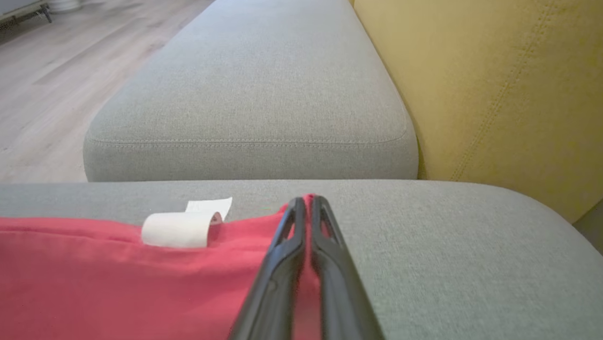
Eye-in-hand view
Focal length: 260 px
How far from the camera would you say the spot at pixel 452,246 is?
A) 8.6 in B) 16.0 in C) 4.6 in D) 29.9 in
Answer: A)
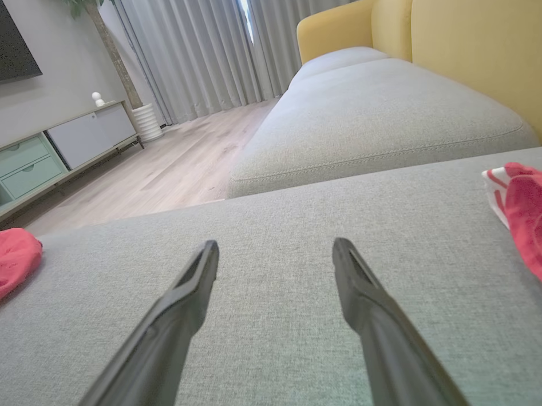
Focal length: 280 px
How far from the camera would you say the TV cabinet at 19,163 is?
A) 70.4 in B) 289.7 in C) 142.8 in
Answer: A)
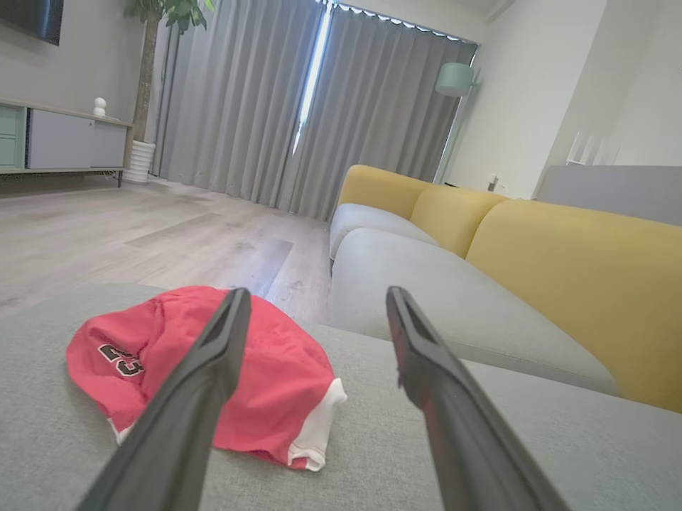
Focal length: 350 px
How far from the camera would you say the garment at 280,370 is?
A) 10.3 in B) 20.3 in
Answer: A)
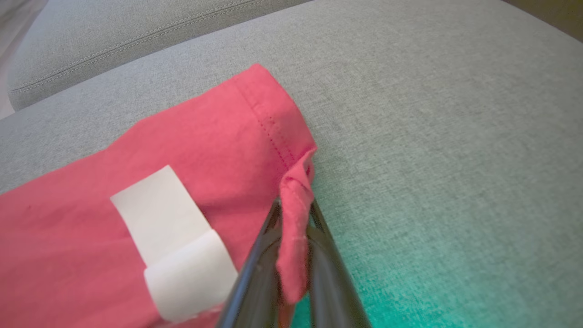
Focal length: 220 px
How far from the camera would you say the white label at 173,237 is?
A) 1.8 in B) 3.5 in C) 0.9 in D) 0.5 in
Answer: B)
